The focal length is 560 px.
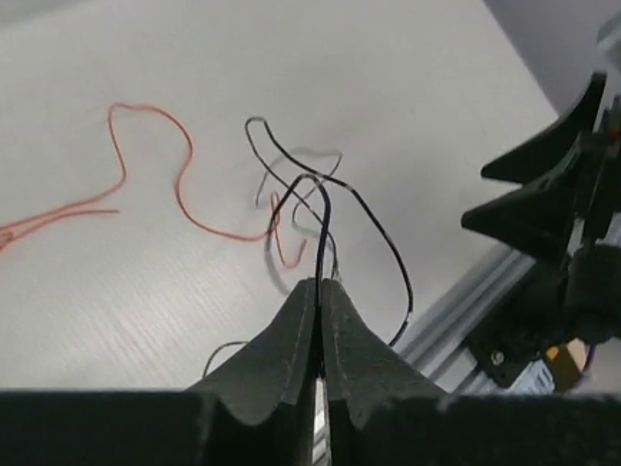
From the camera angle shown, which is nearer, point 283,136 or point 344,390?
point 344,390

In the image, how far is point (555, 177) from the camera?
1.223 feet

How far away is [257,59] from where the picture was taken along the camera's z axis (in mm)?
572

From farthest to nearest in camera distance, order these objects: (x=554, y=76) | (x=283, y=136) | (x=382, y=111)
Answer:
(x=554, y=76), (x=382, y=111), (x=283, y=136)

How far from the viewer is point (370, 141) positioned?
0.609m

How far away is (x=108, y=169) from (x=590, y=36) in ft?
2.099

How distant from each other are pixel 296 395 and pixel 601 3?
80.1 cm

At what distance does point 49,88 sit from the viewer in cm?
47.6

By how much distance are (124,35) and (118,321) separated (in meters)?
0.261

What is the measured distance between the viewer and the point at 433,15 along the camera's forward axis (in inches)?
27.58

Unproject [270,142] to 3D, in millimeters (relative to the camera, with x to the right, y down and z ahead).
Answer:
(-39, -89, 555)

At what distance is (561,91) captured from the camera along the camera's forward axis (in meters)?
0.804

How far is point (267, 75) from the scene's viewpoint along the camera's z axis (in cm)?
57.3

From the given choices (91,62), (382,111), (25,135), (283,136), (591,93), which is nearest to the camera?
(591,93)

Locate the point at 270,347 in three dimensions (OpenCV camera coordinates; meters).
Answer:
(-0.007, 0.019, 0.096)

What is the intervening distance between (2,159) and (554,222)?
0.423m

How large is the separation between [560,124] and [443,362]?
26.8 cm

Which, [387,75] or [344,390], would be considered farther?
[387,75]

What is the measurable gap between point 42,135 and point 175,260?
149 mm

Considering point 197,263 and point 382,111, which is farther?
point 382,111

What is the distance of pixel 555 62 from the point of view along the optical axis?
789 mm

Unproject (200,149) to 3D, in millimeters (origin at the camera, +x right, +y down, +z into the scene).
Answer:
(-102, -77, 522)

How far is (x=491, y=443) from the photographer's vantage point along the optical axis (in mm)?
31
